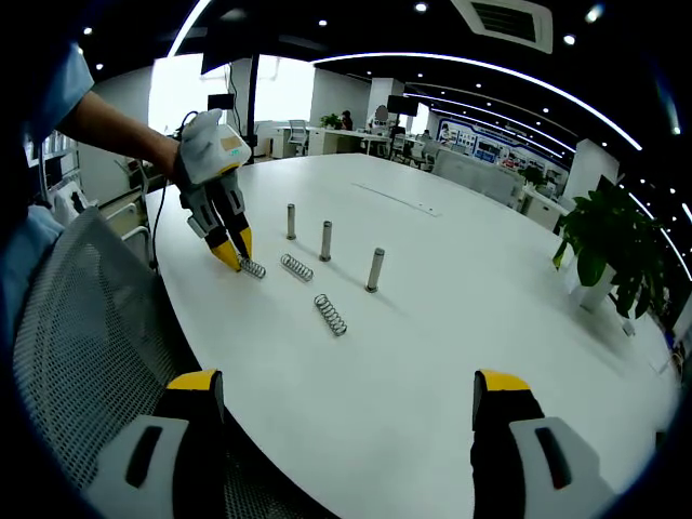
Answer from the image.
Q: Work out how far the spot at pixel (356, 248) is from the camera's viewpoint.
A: approx. 370 mm
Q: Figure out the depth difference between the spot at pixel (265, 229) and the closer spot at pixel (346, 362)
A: approx. 182 mm
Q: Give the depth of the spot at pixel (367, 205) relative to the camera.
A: approx. 533 mm
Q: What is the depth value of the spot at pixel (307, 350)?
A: approx. 207 mm
